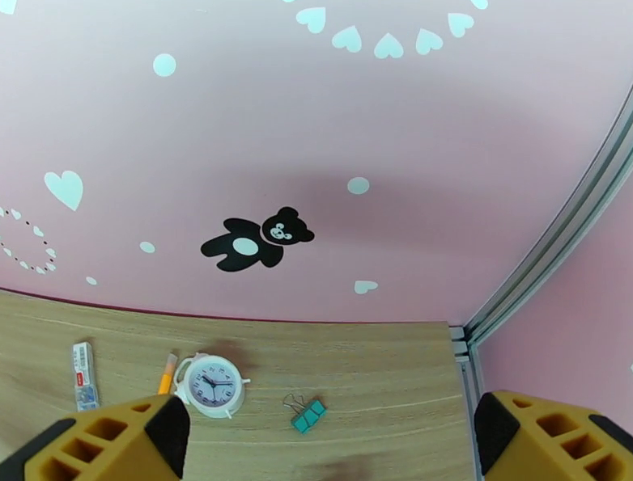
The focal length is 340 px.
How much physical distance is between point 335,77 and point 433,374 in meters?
0.470

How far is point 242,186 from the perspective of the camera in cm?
34.4

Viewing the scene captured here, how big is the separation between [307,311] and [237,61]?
38.8 centimetres

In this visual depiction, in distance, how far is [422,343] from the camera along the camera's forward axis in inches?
21.45

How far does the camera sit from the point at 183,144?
11.88 inches

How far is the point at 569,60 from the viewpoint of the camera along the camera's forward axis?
215mm

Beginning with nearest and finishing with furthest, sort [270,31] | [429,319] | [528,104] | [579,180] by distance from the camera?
1. [270,31]
2. [528,104]
3. [579,180]
4. [429,319]

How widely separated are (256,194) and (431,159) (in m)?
0.183

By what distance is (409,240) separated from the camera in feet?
1.342

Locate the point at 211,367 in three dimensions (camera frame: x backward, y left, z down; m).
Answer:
(-0.452, 0.153, 0.182)

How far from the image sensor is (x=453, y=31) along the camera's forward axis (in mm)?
220

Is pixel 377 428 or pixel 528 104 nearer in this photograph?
pixel 528 104

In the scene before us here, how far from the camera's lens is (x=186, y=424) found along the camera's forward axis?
9.0 cm

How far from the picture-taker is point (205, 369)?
17.69 inches

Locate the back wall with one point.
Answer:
[316,118]

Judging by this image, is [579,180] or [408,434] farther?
[408,434]

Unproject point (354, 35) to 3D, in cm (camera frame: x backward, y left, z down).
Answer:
(-22.9, -2.8, -16.2)

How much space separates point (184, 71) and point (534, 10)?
1.015 ft
